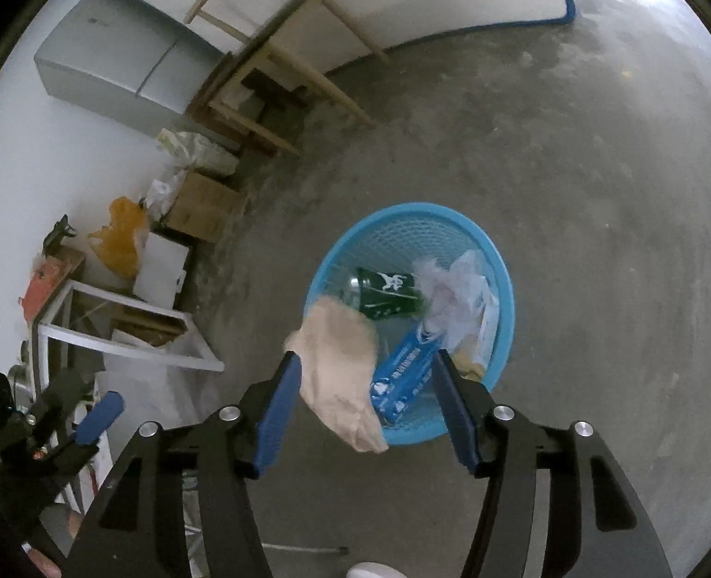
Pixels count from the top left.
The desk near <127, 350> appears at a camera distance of 65.1 cm.
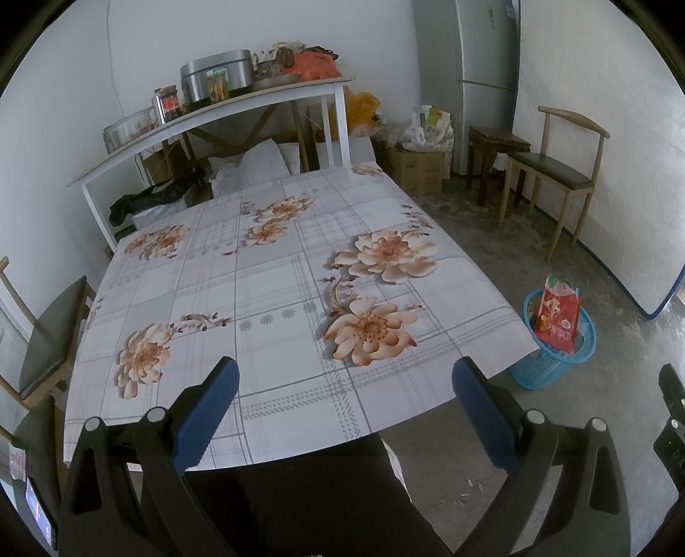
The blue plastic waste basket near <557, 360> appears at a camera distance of 45.5 cm.
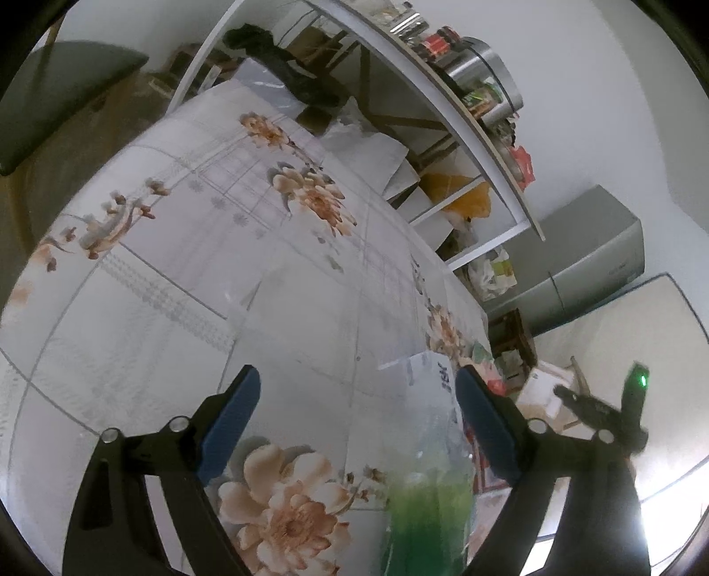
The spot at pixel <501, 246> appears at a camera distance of 201.0 cm.
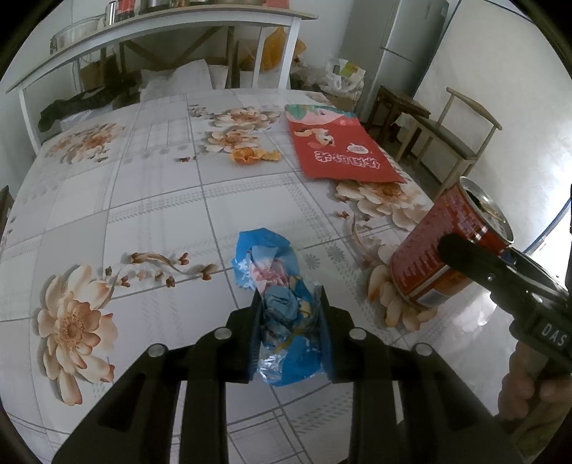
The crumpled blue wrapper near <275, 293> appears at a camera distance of 10.1 cm.
